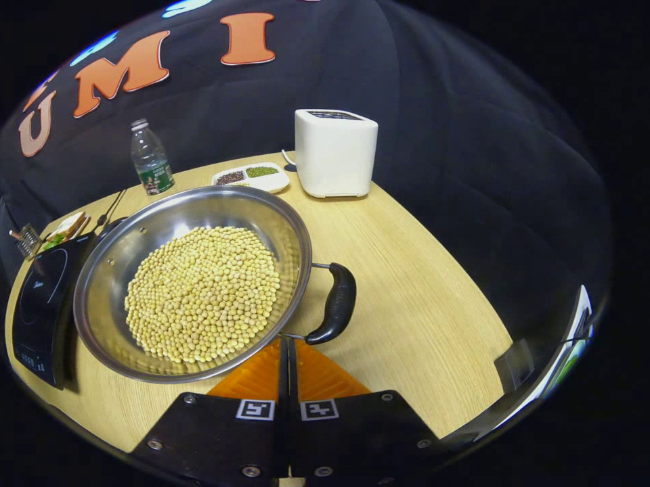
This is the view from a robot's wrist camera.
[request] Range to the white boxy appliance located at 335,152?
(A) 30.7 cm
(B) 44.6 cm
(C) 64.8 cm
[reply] A
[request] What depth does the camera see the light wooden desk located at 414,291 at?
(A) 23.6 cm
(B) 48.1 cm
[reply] A
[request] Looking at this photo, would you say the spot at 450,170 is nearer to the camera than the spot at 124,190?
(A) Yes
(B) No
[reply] B
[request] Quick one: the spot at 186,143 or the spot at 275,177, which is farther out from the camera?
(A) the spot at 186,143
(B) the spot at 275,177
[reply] A
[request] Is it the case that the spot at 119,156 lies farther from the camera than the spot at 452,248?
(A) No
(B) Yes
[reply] A
